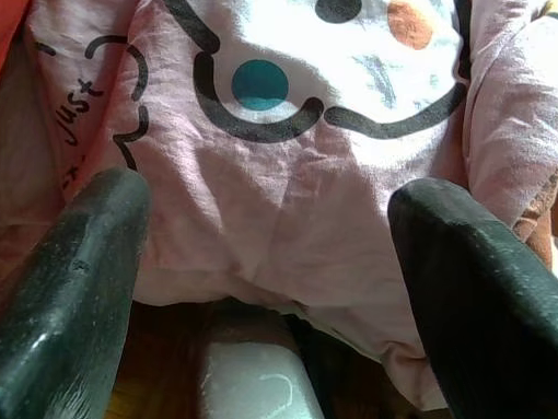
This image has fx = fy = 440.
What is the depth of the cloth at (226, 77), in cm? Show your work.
Real size ~ 26.7 cm
Opposite edges: (28, 17), (549, 176)
Apparent size = sqrt((549 - 28)**2 + (176 - 17)**2) = 545 px
Distance = focal length * real size / apparent size = 440 * 26.7 / 545 = 21.6 cm
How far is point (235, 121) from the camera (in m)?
0.218
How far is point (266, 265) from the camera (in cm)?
23.8
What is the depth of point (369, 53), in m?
0.224
